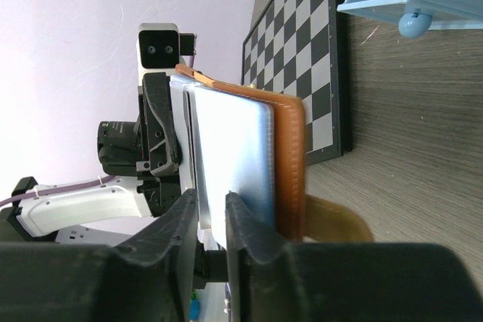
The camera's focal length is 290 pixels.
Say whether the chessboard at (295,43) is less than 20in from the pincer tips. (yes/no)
Yes
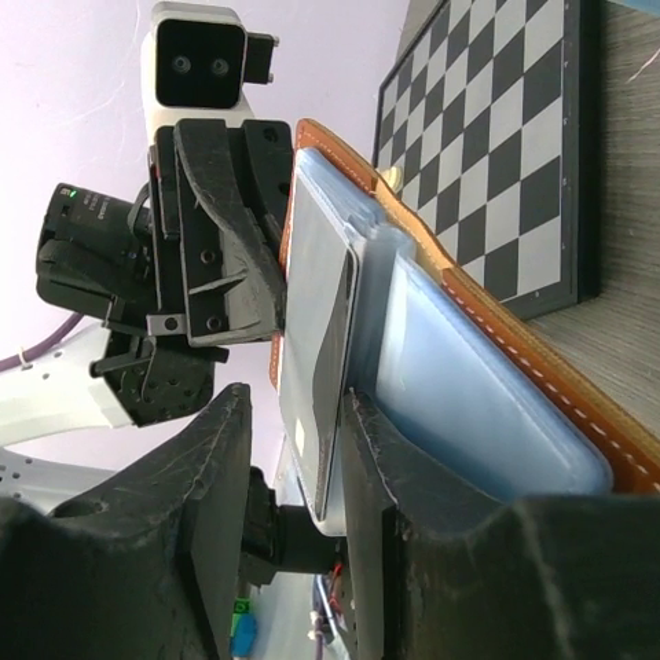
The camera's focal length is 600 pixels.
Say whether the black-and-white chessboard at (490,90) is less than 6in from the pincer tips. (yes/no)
No
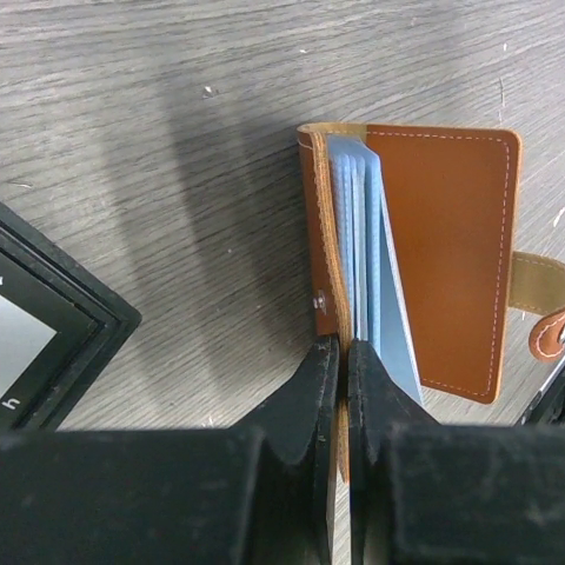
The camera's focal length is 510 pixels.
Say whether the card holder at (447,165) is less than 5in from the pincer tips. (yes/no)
Yes
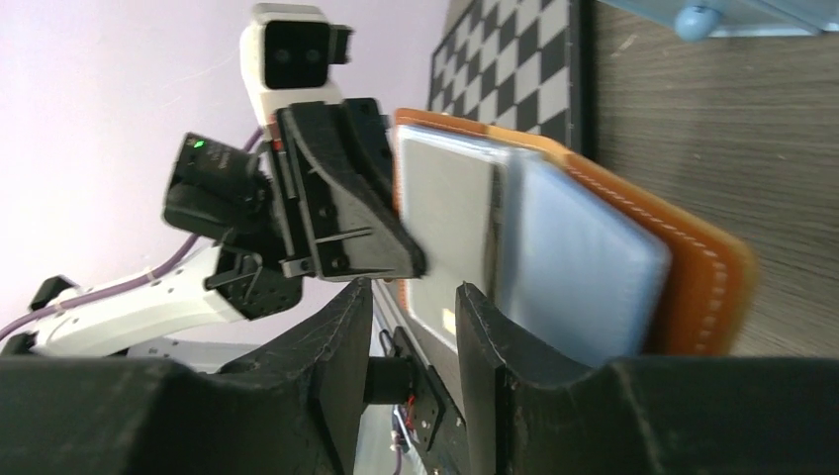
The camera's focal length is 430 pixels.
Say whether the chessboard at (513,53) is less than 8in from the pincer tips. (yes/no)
No
